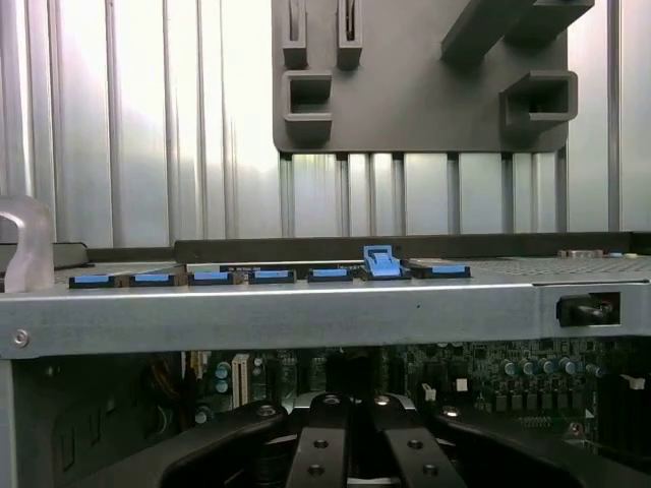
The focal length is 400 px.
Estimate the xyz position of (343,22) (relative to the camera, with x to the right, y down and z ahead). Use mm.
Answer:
(12, -146, 257)

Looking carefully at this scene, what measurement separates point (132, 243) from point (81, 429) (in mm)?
154

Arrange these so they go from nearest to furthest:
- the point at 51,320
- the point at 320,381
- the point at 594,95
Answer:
the point at 51,320
the point at 320,381
the point at 594,95

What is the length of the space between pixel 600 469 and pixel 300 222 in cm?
22.9

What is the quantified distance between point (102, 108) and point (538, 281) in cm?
29.4

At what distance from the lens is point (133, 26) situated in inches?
11.00

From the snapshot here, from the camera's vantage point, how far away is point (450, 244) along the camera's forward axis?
0.892 feet

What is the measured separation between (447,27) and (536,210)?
0.15m

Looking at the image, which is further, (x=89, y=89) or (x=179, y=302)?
(x=89, y=89)

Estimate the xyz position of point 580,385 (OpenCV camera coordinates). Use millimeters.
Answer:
(175, 94, 272)

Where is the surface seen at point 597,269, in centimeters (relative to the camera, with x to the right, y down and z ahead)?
(10.8, 0.8, 15.6)

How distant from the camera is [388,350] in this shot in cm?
26.9

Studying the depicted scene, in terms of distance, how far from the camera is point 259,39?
282 millimetres

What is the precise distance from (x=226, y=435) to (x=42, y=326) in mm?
67

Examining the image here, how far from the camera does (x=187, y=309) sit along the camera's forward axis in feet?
0.38

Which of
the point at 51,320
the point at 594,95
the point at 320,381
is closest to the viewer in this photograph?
the point at 51,320

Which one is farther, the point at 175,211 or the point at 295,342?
the point at 175,211

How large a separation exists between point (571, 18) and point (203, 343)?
300mm

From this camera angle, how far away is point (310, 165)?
0.938 feet

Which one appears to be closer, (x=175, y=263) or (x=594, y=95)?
(x=175, y=263)

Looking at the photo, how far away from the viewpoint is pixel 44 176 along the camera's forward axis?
0.28 meters

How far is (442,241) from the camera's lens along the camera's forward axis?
0.27 metres

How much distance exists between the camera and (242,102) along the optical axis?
28.3 centimetres
